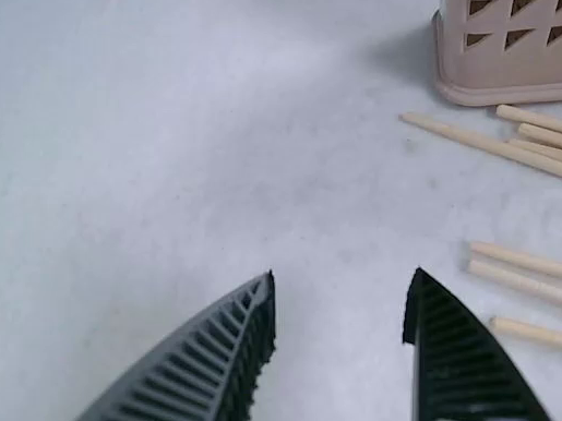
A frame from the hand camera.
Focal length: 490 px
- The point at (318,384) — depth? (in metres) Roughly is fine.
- It's about 0.18 metres away.
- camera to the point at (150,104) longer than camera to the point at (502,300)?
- Yes
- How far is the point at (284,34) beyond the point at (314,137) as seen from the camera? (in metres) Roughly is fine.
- It's 0.04 metres deeper.
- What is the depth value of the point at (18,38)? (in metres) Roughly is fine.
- 0.32 metres.
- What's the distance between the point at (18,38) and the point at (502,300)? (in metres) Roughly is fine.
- Somewhere around 0.32 metres.
